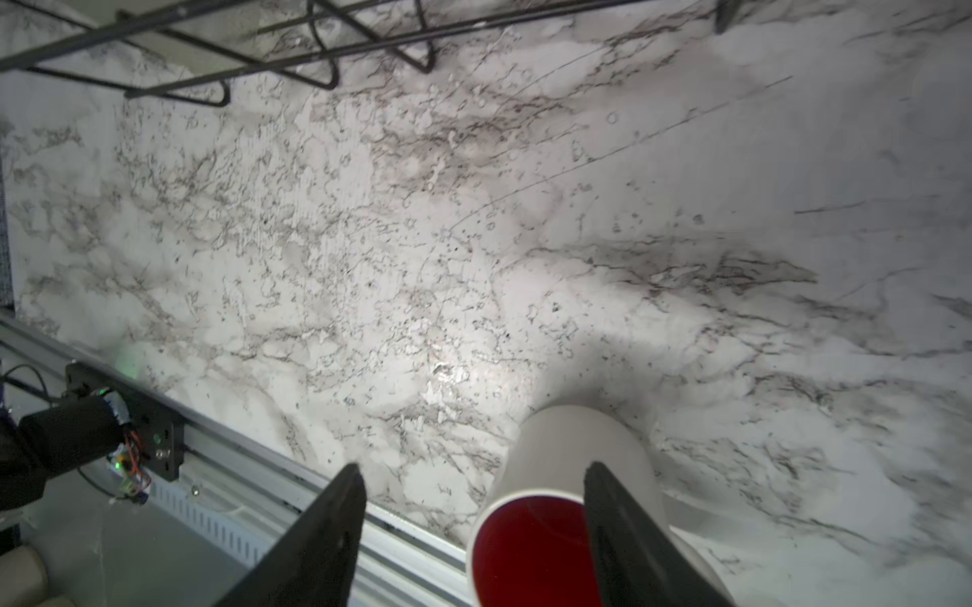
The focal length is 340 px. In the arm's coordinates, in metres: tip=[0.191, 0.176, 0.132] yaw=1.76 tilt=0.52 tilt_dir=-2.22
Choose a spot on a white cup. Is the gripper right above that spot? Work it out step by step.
White cup: at (572, 437)
Going straight down, the gripper lands at: (539, 361)
Error right in the image: about 0.022 m
Error up in the image: about -0.022 m
Image right, in the arm's axes = (cos(yaw), sin(yaw)) = (cos(1.76), sin(1.76)) = (-0.188, 0.982)
Image up, in the arm's axes = (-sin(yaw), cos(yaw)) = (-0.982, -0.188)
Move = error right * image right + error up * image up = 0.022 * (-0.188, 0.982) + (-0.022) * (-0.982, -0.188) = (0.017, 0.026) m
New position = tip + move = (0.191, 0.176) + (0.017, 0.026) = (0.208, 0.202) m
Distance to move = sqrt(0.017^2 + 0.026^2) = 0.031 m
Lined up (within 0.02 m)? 0.031 >= 0.02, so no
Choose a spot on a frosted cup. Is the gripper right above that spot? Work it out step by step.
Frosted cup: at (528, 553)
Going straight down, the gripper lands at: (539, 361)
Error right in the image: about 0.000 m
Error up in the image: about -0.092 m
Image right, in the arm's axes = (cos(yaw), sin(yaw)) = (cos(1.76), sin(1.76)) = (-0.188, 0.982)
Image up, in the arm's axes = (-sin(yaw), cos(yaw)) = (-0.982, -0.188)
Move = error right * image right + error up * image up = 0.000 * (-0.188, 0.982) + (-0.092) * (-0.982, -0.188) = (0.090, 0.017) m
New position = tip + move = (0.191, 0.176) + (0.090, 0.017) = (0.281, 0.193) m
Distance to move = sqrt(0.090^2 + 0.017^2) = 0.092 m
Lined up (within 0.02 m)? 0.092 >= 0.02, so no
